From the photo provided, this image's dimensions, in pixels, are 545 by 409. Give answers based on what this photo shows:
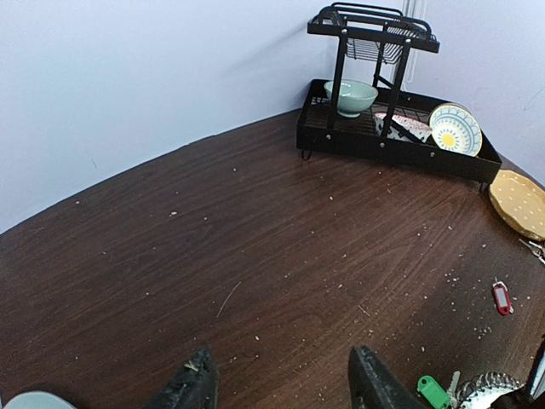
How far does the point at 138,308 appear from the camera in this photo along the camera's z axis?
1.033 feet

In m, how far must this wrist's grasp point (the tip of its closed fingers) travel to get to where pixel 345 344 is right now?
0.23

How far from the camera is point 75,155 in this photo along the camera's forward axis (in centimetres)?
42.9

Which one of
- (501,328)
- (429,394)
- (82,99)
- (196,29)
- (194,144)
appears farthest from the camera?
(194,144)

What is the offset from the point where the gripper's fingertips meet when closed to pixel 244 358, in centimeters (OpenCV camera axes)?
(-4.0, 10.5, 18.9)

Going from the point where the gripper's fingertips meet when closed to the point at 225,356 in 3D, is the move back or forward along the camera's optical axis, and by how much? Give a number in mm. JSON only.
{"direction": "forward", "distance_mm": 189}

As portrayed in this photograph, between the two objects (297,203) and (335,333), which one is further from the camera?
(297,203)

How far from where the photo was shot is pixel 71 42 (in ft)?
1.04

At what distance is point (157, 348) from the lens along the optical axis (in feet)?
0.93

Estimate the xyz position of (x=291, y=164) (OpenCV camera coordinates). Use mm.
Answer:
(19, -89, 518)

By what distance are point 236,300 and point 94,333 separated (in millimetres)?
192

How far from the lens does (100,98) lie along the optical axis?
0.40m

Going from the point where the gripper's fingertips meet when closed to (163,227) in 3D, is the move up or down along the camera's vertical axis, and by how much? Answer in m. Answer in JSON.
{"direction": "up", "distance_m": 0.030}

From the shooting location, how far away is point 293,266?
36.6 cm

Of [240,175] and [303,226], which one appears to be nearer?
[303,226]

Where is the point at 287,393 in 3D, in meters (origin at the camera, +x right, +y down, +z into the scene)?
(0.006, 0.186, 0.256)

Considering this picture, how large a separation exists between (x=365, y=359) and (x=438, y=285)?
32.5 centimetres

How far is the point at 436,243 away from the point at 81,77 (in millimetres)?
632

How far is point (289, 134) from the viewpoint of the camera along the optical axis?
23.34 inches

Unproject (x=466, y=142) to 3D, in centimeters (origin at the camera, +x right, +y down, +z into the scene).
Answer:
(39.4, -14.9, 51.1)

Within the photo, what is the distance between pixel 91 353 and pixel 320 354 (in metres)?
0.27

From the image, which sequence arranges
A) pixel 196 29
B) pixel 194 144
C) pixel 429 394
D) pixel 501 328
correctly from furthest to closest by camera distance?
1. pixel 194 144
2. pixel 196 29
3. pixel 501 328
4. pixel 429 394

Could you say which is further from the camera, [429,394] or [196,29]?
[196,29]

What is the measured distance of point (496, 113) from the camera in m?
0.60

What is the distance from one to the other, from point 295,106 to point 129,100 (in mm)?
395

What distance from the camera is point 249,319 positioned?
1.033 feet

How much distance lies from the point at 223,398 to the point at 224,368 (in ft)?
0.11
